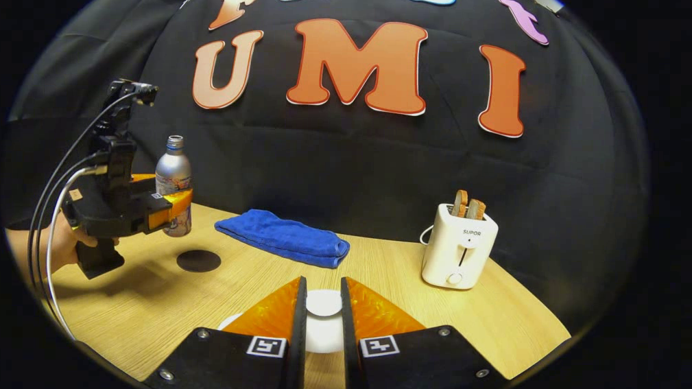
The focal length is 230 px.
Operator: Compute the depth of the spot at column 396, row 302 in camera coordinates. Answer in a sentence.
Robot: Seen from the camera, the spot at column 396, row 302 lies at a depth of 33.3cm.
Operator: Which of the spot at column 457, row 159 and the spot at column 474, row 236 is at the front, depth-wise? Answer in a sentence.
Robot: Of the spot at column 457, row 159 and the spot at column 474, row 236, nearest the camera position is the spot at column 474, row 236.
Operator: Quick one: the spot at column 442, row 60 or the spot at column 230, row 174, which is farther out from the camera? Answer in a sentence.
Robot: Of the spot at column 230, row 174 and the spot at column 442, row 60, the one sitting further away is the spot at column 230, row 174.
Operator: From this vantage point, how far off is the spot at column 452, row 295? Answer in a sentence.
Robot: From the viewpoint of this photo, the spot at column 452, row 295 is 34.0cm away.
